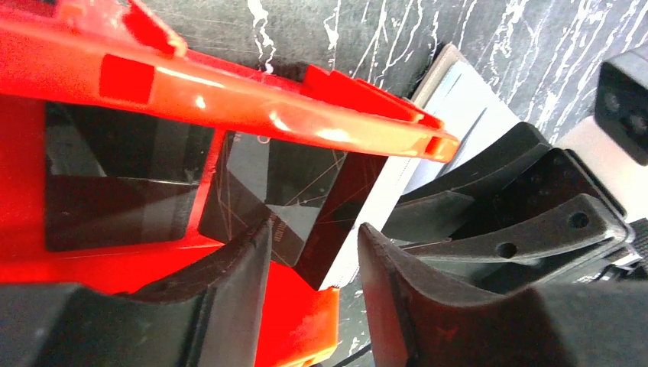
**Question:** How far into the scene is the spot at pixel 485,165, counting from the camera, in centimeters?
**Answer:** That's 19.0 centimeters.

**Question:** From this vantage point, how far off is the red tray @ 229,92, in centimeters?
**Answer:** Maybe 6.7 centimeters.

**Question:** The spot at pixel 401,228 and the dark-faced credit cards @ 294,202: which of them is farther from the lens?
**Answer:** Probably the spot at pixel 401,228.

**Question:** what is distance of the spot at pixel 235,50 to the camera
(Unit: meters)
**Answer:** It's about 0.135 meters away.

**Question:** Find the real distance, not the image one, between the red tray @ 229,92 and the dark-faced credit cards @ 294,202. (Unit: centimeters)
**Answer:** About 9.4 centimeters, straight-line.

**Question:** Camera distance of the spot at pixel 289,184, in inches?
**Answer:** Somewhere near 6.0 inches.

